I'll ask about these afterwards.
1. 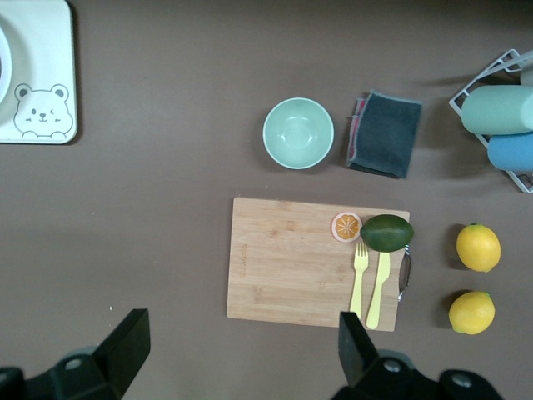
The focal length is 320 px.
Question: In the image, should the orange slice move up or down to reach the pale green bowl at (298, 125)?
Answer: Up.

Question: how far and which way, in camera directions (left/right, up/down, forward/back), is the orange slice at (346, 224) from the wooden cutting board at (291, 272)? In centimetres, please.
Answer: 10.1 centimeters right, then 9.4 centimeters up, then 1.9 centimeters back.

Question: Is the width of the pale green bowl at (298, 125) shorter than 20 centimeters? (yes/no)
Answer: Yes.

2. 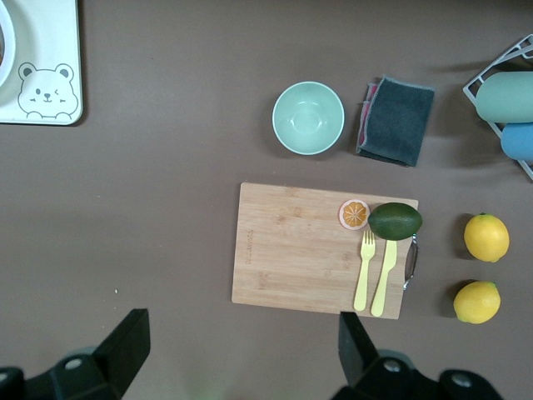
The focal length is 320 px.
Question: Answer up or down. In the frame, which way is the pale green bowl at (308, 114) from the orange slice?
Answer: Up.

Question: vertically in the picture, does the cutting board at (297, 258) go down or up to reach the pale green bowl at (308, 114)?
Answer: Up.

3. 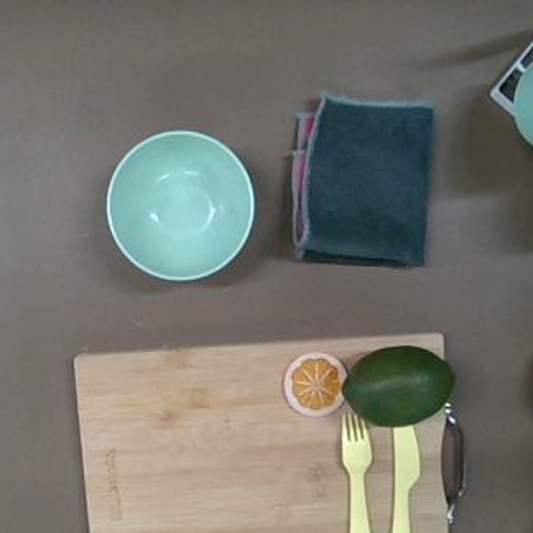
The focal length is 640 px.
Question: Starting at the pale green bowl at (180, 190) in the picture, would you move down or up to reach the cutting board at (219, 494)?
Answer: Down.

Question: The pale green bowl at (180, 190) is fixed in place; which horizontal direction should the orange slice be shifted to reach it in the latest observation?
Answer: Left.

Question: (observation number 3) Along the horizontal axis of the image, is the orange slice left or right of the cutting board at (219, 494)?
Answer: Right.

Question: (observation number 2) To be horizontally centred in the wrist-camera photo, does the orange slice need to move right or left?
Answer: Left.

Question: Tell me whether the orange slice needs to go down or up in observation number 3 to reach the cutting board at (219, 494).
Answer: Down.

